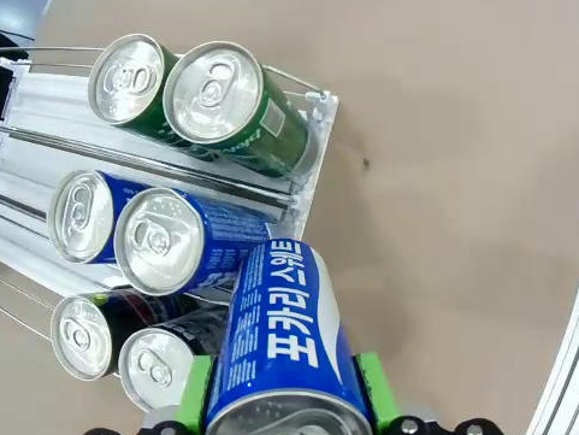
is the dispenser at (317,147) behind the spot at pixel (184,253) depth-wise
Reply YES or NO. YES
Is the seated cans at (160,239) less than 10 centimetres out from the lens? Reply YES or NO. NO
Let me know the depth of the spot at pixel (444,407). It's about 29.5 centimetres away.
